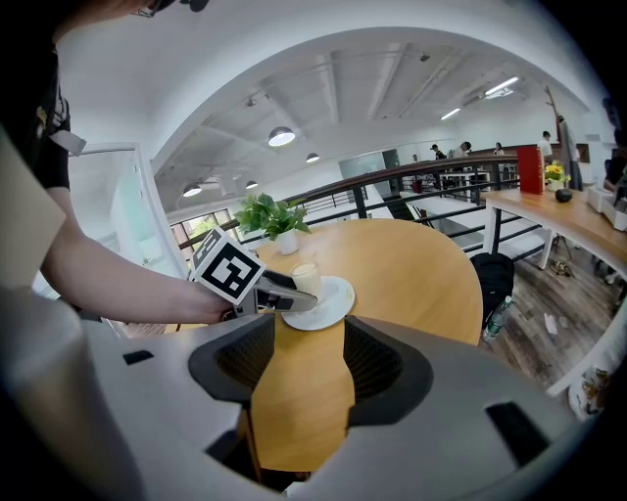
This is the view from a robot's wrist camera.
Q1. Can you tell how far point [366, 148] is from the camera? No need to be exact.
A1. 513 cm

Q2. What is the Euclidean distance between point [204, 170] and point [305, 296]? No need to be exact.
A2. 571 cm

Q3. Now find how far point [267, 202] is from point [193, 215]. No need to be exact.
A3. 551 cm

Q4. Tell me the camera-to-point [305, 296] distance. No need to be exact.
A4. 24 cm

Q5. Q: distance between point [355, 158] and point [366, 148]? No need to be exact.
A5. 62 cm

